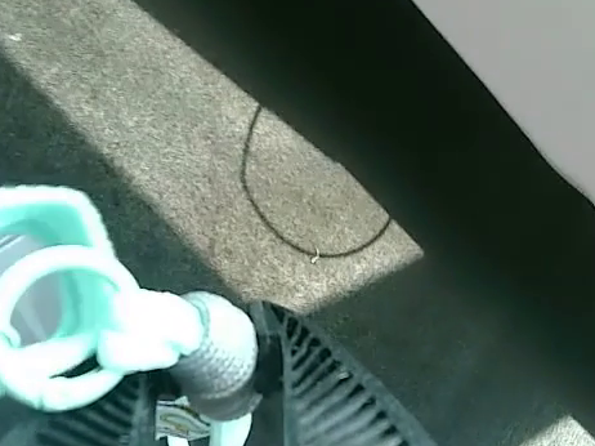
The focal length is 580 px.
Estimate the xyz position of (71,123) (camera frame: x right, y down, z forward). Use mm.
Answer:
(-115, -51, 293)

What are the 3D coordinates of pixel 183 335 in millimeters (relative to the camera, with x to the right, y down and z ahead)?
(-20, 20, 103)

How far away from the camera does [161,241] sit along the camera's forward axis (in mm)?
298

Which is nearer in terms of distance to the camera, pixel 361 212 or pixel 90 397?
pixel 90 397

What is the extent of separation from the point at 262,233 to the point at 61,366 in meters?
0.232

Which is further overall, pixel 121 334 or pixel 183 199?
pixel 183 199

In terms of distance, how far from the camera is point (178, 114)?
1.032ft

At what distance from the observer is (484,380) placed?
354 millimetres

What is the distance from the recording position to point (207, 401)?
4.56 inches

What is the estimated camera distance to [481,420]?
13.69 inches

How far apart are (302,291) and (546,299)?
16.8 centimetres

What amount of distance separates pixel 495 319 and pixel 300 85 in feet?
0.610

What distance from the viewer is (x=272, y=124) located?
334 millimetres

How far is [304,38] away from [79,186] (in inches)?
6.28

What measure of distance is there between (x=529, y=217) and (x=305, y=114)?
0.539 ft

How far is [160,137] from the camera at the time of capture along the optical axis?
0.308 m

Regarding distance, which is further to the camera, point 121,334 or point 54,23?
point 54,23

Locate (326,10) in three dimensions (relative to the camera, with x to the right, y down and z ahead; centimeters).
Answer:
(1.7, -12.9, 35.9)

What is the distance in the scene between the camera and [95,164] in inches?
11.54

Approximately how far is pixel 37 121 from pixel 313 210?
0.502 feet

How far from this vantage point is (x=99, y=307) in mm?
92
